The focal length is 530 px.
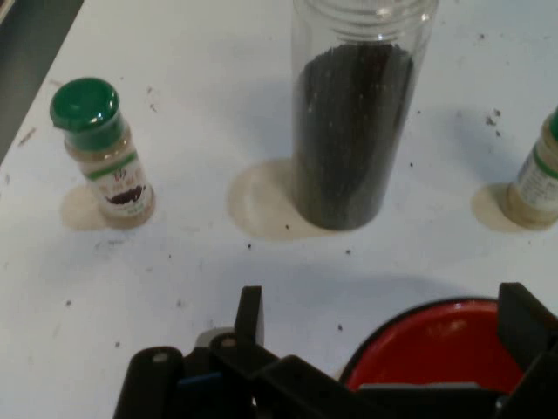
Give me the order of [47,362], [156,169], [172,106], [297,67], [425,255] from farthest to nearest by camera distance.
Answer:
[172,106] > [156,169] > [425,255] > [47,362] > [297,67]

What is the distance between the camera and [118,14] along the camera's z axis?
1.578 feet

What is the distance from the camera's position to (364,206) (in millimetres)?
340

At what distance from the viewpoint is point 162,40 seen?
46.2 cm

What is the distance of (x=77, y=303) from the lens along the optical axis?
337 millimetres

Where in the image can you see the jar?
(354, 113)

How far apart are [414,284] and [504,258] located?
6.2 cm

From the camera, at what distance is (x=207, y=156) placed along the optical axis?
39.5cm

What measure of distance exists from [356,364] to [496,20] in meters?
0.350

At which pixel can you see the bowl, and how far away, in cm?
(445, 353), 27.8 cm

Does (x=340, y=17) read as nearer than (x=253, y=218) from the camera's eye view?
Yes

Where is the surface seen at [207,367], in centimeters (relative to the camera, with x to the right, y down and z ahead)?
(-1.7, 3.8, 12.6)

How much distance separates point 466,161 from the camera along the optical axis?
0.385 metres

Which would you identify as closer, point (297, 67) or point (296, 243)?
point (297, 67)

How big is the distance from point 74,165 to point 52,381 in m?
0.158

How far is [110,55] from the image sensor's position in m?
0.453

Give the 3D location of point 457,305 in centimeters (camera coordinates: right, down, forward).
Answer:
(9.0, 4.9, 26.7)

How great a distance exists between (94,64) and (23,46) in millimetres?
346

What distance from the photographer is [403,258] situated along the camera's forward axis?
0.346 meters
